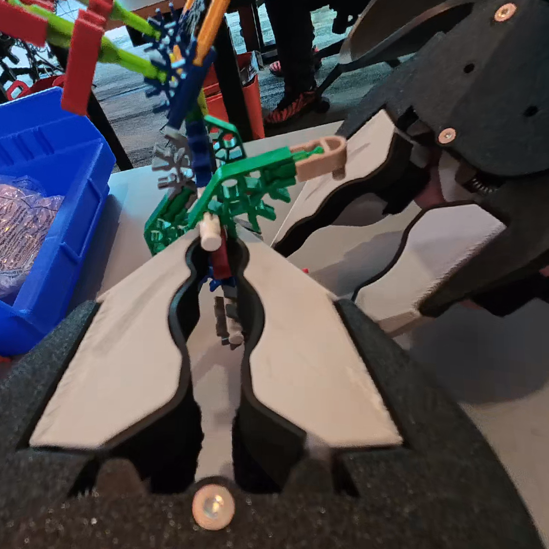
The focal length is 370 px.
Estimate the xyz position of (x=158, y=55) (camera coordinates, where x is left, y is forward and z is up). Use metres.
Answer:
(0.032, 0.096, 0.059)

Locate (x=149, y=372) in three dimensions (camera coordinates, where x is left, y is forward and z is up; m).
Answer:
(0.026, 0.073, -0.020)

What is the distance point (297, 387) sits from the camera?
7.5 centimetres

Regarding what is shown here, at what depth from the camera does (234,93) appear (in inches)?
54.71

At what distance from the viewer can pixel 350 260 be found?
25.1 cm

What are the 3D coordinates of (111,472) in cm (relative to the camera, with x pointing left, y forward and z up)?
(2.6, 5.5, -3.1)

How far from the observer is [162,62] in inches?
3.75

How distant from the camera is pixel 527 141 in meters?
0.13

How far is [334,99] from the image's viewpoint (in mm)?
1824

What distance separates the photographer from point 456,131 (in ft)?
0.48

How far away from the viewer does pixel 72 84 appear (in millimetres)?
86

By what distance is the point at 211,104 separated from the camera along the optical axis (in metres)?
1.49
